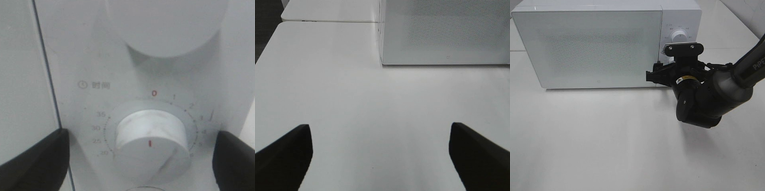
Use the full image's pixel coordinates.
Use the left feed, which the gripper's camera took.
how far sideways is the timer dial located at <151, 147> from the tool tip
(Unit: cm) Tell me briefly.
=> Estimate: 0.3 cm right.
